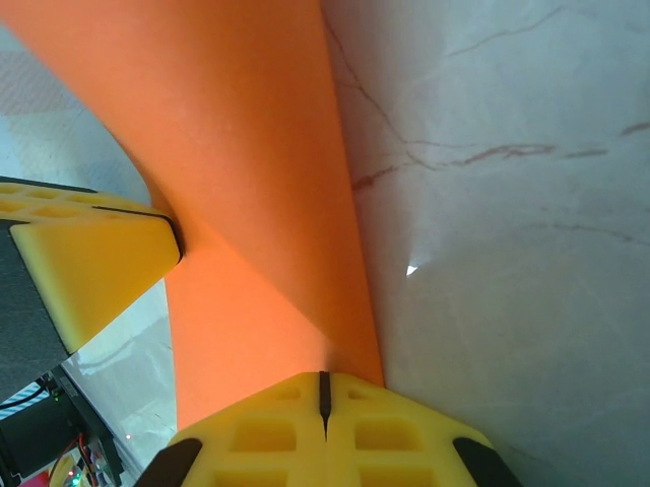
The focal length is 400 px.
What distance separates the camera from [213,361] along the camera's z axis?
0.14 m

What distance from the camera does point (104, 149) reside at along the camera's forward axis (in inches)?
5.78

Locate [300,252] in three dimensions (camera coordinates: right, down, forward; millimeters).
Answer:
(-4, 1, 80)

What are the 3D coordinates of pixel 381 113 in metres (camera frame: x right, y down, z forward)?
(0.009, -0.020, 0.062)

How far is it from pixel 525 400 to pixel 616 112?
42 mm

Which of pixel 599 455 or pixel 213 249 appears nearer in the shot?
pixel 599 455

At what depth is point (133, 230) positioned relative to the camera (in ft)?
0.36

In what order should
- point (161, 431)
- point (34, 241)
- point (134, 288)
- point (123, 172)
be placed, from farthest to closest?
1. point (161, 431)
2. point (123, 172)
3. point (134, 288)
4. point (34, 241)

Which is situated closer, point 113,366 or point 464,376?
point 464,376

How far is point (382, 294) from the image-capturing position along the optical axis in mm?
74

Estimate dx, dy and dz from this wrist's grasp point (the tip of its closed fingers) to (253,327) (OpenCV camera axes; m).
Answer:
(-0.020, -0.012, 0.017)

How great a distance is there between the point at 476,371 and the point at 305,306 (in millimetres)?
37

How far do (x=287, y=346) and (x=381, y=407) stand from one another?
34mm

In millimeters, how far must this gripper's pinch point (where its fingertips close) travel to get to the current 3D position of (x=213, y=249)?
49

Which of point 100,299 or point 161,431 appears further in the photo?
point 161,431

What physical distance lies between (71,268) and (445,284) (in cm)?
8.8

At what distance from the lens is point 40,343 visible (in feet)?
0.33

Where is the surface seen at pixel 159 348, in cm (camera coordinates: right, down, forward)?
(-7.1, 4.6, 17.6)

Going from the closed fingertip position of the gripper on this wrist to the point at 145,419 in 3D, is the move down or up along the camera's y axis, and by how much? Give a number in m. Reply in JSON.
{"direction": "down", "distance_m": 0.072}

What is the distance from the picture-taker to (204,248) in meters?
0.12

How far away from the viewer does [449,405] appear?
7.1cm

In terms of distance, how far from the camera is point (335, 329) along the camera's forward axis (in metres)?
0.08

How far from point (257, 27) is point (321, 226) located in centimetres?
3.6

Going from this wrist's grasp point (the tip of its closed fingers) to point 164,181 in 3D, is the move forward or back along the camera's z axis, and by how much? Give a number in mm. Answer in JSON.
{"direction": "forward", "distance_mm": 21}

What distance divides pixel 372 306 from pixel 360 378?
1.9 centimetres

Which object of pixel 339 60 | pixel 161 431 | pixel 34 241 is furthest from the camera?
pixel 161 431

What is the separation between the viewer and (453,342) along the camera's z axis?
6.6cm
